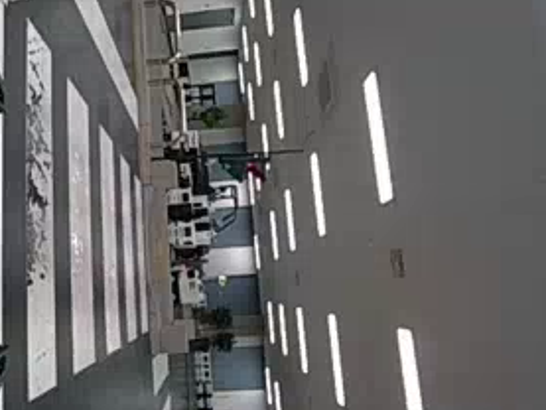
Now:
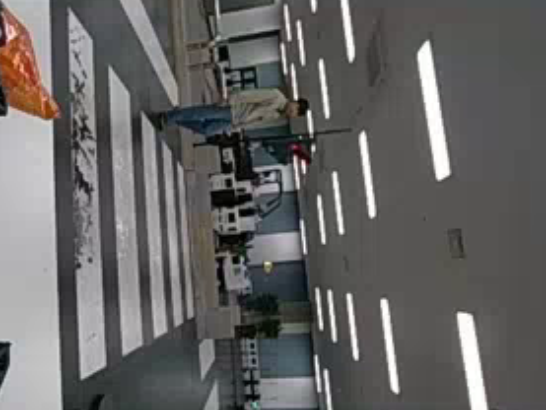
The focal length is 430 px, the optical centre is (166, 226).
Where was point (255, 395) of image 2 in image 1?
[207, 408]
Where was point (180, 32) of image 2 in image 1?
[141, 47]
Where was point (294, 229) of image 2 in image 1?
[248, 244]
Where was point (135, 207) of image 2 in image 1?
[90, 222]
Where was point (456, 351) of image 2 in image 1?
[396, 366]
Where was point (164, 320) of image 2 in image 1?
[118, 336]
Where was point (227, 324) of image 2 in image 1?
[181, 338]
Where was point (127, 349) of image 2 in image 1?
[78, 367]
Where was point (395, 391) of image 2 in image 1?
[341, 403]
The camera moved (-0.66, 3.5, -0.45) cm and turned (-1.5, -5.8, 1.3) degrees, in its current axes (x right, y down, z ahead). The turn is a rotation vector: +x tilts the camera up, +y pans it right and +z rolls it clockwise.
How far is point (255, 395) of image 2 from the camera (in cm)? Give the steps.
In image 1: (207, 408)
Lens distortion: small
With the camera's turn undone = (207, 408) rotated by (1.5, 5.8, -1.3) degrees = (255, 396)
Parallax in y = 396 - 395 = 1 px, too small to triangulate
Depth by eye ≈ 1304.2 cm
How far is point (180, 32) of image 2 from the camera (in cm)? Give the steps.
In image 1: (141, 47)
Lens distortion: small
With the camera's turn undone = (141, 47) rotated by (1.5, 5.8, -1.3) degrees = (180, 34)
Parallax in y = 34 - 32 = 2 px, too small to triangulate
Depth by eye ≈ 672.6 cm
